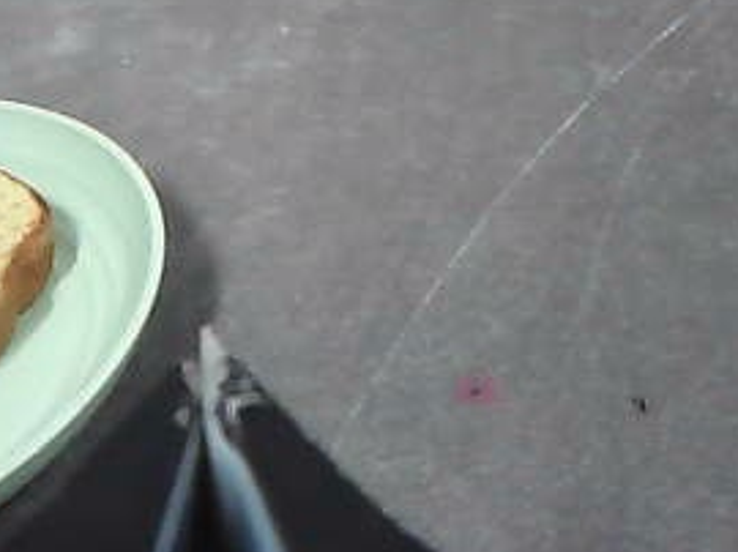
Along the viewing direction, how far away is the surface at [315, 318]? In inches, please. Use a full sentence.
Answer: The range from the camera to the surface at [315, 318] is 12.8 inches.
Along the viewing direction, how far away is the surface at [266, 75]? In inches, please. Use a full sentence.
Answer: The range from the camera to the surface at [266, 75] is 16.8 inches.
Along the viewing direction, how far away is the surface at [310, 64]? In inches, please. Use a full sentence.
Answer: The range from the camera to the surface at [310, 64] is 17.0 inches.
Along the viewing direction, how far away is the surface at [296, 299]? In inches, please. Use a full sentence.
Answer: The range from the camera to the surface at [296, 299] is 13.1 inches.
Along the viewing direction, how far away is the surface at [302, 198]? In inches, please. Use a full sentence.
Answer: The range from the camera to the surface at [302, 198] is 14.5 inches.
